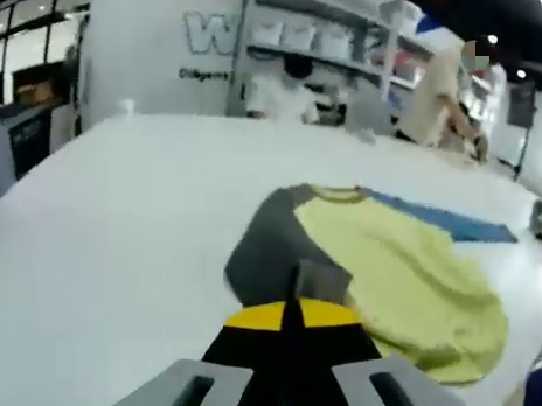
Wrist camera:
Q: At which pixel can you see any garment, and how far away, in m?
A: column 396, row 273, 0.28 meters
